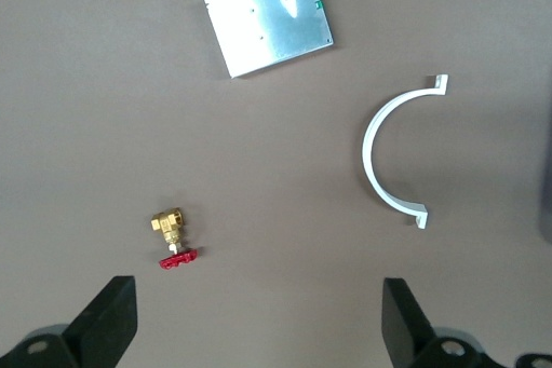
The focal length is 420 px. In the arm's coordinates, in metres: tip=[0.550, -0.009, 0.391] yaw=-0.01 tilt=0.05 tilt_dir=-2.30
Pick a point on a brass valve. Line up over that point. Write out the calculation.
Brass valve: pixel (174, 239)
Where the gripper would land: (288, 151)
Error right in the picture ≈ -0.156 m
Error up in the picture ≈ -0.115 m
Picture right, in the arm's axes = (cos(yaw), sin(yaw)) = (cos(-0.01), sin(-0.01)) = (1.000, -0.010)
Picture up, in the arm's axes = (-sin(yaw), cos(yaw)) = (0.010, 1.000)
Move = error right × picture right + error up × picture up = -0.156 × (1.000, -0.010) + (-0.115) × (0.010, 1.000) = (-0.157, -0.113) m
Goal = tip + move = (0.550, -0.009) + (-0.157, -0.113) = (0.393, -0.122) m
Distance to move = √((-0.157)² + (-0.113)²) = 0.193 m
Lined up already (within 0.02 m)? 0.193 ≥ 0.02, so no
